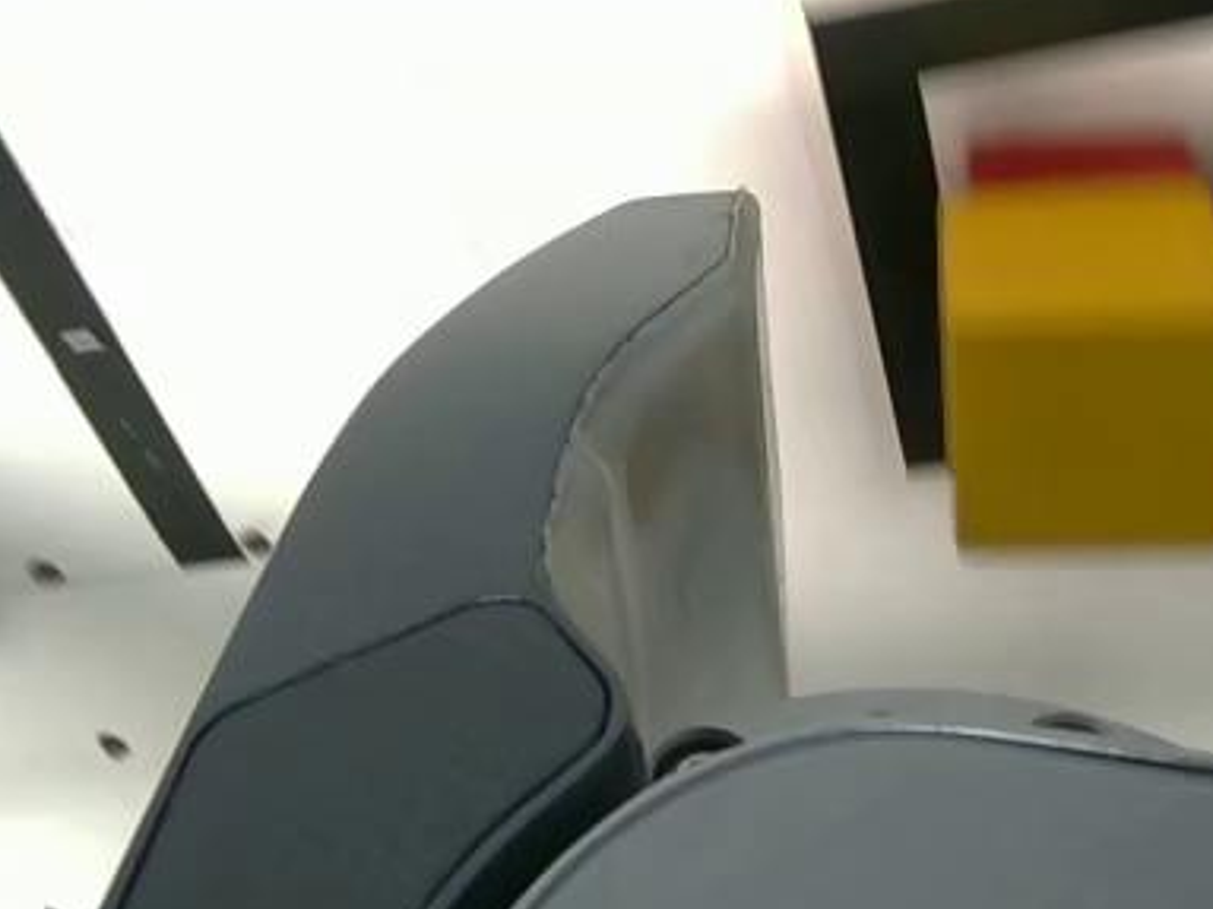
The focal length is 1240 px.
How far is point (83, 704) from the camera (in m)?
0.351
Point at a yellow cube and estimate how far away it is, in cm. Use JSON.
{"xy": [1103, 318], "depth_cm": 18.4}
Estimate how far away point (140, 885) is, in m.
0.063
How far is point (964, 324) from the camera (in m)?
0.188
